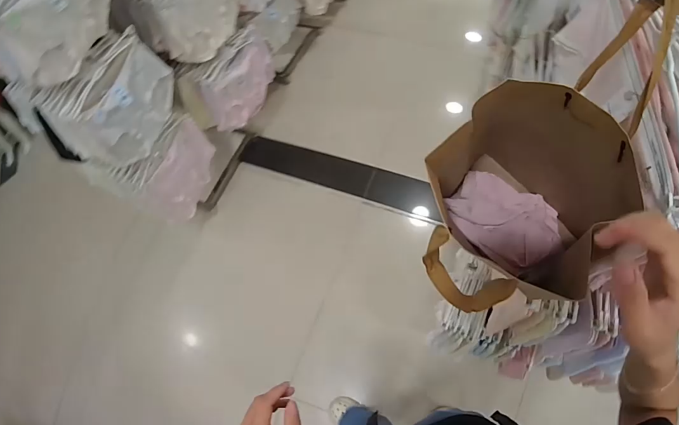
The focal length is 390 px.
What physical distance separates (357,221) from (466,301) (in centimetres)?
110.4

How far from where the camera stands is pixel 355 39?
1.847m

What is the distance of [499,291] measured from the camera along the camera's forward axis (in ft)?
0.931

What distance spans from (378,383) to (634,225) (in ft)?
4.023

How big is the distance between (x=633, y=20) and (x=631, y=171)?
12.0 cm

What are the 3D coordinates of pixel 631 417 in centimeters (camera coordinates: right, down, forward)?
(29.1, 20.7, 26.9)

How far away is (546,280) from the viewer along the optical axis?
0.423 meters

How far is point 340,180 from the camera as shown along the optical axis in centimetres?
155.7

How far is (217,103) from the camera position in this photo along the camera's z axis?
1.206 meters

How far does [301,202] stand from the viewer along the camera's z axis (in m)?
1.495

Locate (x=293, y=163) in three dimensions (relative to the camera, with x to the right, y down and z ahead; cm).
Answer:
(-19.1, -20.1, 160.7)

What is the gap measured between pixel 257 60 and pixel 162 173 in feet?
1.658

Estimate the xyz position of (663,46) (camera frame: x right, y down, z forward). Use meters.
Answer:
(0.228, -0.118, 0.186)

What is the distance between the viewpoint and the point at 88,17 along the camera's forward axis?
2.078 ft

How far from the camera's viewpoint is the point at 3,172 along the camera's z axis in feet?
5.527

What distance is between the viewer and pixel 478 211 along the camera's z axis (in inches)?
18.23
